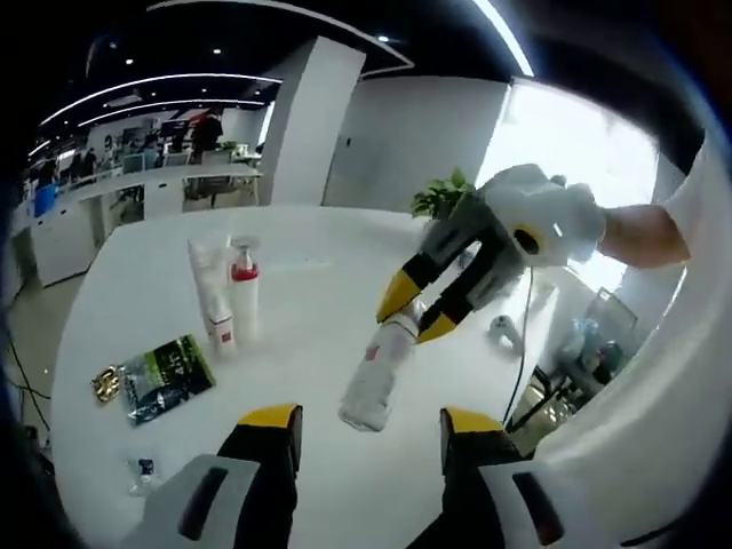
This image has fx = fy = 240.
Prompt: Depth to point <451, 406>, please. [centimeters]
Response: It's 35.8 cm away.

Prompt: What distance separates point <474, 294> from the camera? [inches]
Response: Around 7.8 in.

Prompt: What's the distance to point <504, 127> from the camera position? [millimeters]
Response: 1750 mm from the camera.

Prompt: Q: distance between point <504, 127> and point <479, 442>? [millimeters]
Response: Around 2796 mm, point to point.

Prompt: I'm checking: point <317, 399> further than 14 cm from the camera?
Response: Yes.

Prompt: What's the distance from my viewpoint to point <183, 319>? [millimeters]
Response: Around 336 mm.

